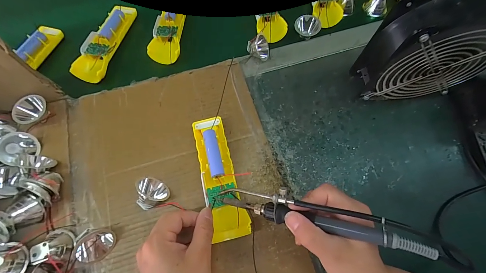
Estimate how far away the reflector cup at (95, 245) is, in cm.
27.4
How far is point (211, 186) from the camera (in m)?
0.292
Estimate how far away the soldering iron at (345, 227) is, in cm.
22.6
